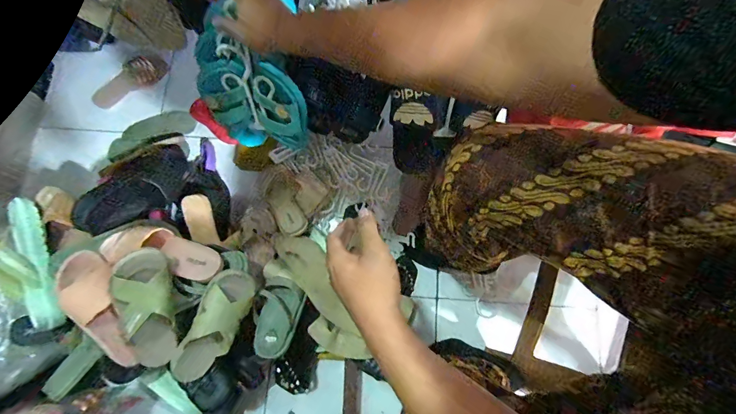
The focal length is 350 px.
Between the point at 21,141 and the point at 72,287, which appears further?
the point at 21,141

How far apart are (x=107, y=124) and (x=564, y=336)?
1.39 m

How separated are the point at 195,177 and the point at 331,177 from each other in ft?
1.07

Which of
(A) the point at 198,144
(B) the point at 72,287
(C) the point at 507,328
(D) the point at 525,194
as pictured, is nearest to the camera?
(D) the point at 525,194

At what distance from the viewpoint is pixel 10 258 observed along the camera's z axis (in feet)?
2.09

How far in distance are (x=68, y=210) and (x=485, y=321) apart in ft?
3.06

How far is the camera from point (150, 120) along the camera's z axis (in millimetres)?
986

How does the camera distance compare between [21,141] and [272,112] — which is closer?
[272,112]

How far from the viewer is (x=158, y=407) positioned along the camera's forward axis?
81.2cm

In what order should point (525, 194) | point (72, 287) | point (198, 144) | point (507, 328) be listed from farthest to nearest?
point (198, 144)
point (507, 328)
point (72, 287)
point (525, 194)

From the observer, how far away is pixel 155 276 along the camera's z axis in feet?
1.91

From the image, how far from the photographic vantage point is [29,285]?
649 mm

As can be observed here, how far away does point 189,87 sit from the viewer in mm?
968

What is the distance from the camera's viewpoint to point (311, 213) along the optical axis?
878 millimetres

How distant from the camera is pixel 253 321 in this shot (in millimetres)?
675

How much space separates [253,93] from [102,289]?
43.9cm

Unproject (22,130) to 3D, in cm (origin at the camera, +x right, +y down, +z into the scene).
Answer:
(-95.1, -21.2, 95.3)

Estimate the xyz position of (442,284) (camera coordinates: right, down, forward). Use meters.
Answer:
(0.191, 0.199, 0.892)

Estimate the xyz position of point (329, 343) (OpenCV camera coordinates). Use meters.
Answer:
(-0.085, 0.302, 0.764)

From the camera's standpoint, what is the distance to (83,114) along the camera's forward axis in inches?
40.32

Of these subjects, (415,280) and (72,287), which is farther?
(415,280)

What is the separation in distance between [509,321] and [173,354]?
75.4cm

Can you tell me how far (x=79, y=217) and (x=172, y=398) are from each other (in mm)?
442
